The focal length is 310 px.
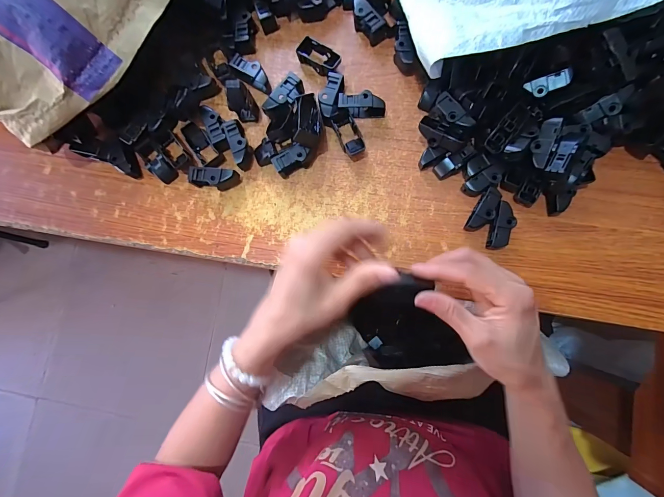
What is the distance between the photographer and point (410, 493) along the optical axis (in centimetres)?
28.4

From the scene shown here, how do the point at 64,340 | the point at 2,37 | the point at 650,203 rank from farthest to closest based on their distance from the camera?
the point at 64,340, the point at 650,203, the point at 2,37

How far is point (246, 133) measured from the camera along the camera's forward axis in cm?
35.4

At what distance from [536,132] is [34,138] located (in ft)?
1.560

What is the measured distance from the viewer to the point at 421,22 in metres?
0.279

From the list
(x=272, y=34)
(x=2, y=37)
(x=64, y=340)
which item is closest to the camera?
(x=2, y=37)

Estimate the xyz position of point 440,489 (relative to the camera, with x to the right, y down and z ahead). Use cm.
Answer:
(10.4, 23.0, 29.7)

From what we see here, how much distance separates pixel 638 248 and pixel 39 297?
143.7 centimetres

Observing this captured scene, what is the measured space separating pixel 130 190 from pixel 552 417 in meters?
0.461

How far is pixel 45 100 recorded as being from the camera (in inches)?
11.19

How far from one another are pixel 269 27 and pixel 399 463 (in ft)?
1.588

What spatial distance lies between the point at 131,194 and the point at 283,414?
1.112 feet

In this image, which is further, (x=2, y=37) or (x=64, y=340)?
(x=64, y=340)

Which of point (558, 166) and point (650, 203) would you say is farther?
point (650, 203)

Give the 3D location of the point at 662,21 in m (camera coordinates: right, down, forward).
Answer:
(0.273, -0.188, 0.259)

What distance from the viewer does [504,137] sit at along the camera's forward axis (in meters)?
0.293

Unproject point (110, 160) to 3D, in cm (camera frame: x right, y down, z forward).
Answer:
(-23.7, -9.4, 33.5)

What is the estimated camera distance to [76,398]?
1026mm

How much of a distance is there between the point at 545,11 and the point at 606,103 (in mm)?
103

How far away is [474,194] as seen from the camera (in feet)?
1.028

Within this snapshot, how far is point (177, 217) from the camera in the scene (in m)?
0.348

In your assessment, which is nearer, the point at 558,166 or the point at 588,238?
the point at 558,166

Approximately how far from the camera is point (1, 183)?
14.39 inches
